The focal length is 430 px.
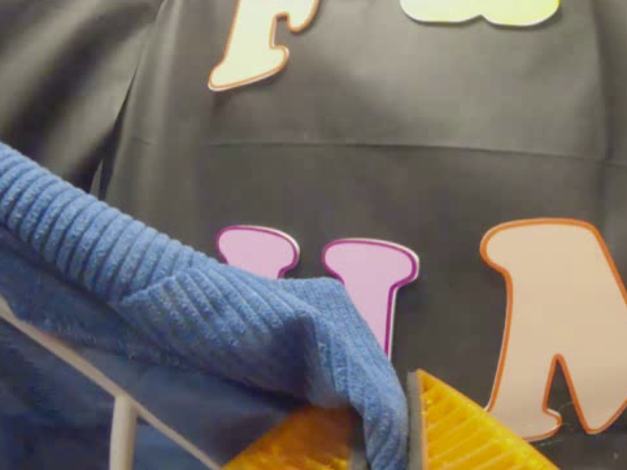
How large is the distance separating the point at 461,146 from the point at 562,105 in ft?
0.451

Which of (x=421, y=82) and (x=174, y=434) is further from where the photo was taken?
(x=421, y=82)

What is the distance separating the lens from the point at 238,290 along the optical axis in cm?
12.2

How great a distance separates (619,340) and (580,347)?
4.5 cm

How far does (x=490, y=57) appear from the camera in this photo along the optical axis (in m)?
0.440

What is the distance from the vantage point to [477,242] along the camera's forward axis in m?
0.423

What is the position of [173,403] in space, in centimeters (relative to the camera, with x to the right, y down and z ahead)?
(-5.4, 7.0, 13.5)

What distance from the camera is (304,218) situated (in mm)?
533

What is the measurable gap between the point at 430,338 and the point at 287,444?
372 millimetres

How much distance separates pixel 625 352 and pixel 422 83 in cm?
44.0

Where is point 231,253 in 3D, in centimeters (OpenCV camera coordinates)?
(-11.9, 3.2, 58.7)

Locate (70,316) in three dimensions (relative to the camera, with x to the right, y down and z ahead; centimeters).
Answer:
(-8.8, 3.4, 12.7)

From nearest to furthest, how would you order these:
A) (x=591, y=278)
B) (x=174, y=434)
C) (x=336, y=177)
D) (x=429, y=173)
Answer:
(x=174, y=434) → (x=591, y=278) → (x=429, y=173) → (x=336, y=177)

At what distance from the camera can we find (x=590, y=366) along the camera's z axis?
345 mm

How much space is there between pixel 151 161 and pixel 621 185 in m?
0.725

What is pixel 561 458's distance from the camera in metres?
0.353

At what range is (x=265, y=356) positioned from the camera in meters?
0.120

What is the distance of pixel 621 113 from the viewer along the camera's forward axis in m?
0.360

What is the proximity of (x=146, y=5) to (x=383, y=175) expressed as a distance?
2.418 feet

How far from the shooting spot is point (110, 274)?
0.375 ft

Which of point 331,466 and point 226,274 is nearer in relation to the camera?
point 331,466

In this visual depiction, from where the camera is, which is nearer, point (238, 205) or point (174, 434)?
point (174, 434)

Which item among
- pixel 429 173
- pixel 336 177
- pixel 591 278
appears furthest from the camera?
pixel 336 177
